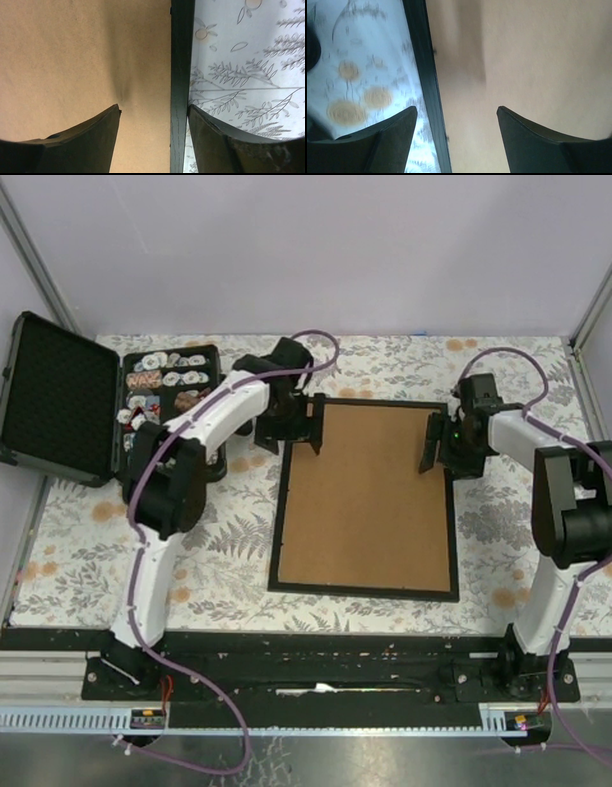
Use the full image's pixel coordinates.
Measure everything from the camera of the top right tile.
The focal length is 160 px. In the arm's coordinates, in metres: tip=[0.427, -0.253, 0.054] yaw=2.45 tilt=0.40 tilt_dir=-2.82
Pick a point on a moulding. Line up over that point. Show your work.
Moulding: pixel (422, 54)
Where the gripper would land: (451, 89)
Error right in the picture: about -0.028 m
Error up in the picture: about 0.043 m
Picture right, in the arm's axes = (cos(yaw), sin(yaw)) = (cos(2.45), sin(2.45)) = (-0.770, 0.638)
Picture up, in the arm's axes = (-sin(yaw), cos(yaw)) = (-0.638, -0.770)
Move = error right * picture right + error up * picture up = -0.028 * (-0.770, 0.638) + 0.043 * (-0.638, -0.770) = (-0.006, -0.051) m
Target = tip + move = (0.427, -0.253) + (-0.006, -0.051) = (0.421, -0.304) m
Length of the move = sqrt((-0.006)^2 + (-0.051)^2) = 0.051 m
Lined up already (within 0.02 m)? 0.051 >= 0.02, so no
